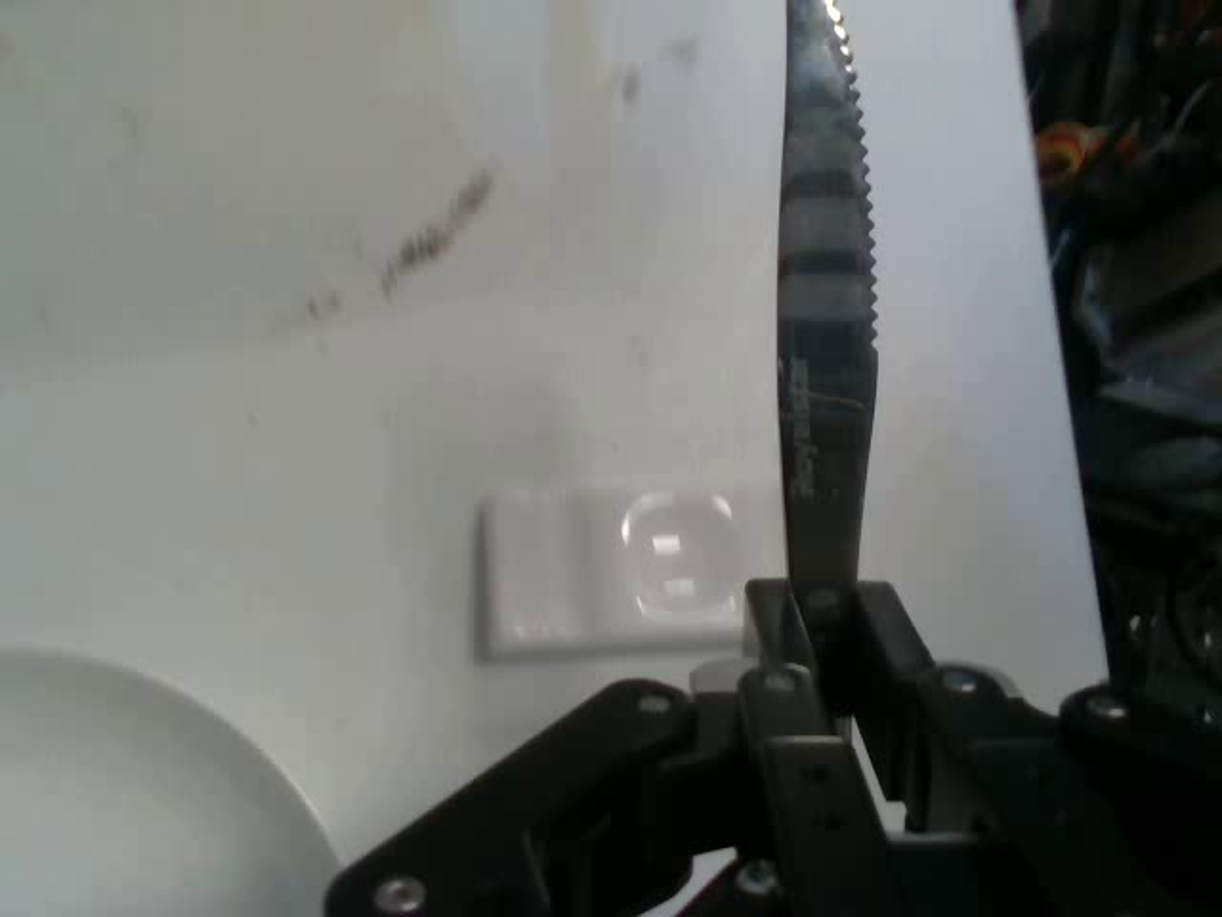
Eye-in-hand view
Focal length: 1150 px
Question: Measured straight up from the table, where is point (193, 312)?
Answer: Point (193, 312) is 0.000m above the table.

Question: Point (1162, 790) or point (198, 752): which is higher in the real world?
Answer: Of point (1162, 790) and point (198, 752), point (1162, 790) is higher.

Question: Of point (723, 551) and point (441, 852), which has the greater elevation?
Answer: Of point (723, 551) and point (441, 852), point (441, 852) is higher.

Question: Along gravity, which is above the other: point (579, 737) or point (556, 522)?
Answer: The one that's higher is point (579, 737).

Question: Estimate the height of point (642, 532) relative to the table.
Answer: Measured up from the table, point (642, 532) is at 0.017m.

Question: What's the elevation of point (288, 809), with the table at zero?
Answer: Relative to the table, the height of point (288, 809) is 0.022m.

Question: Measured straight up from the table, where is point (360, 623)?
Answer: Measured up from the table, point (360, 623) is at 0.000m.

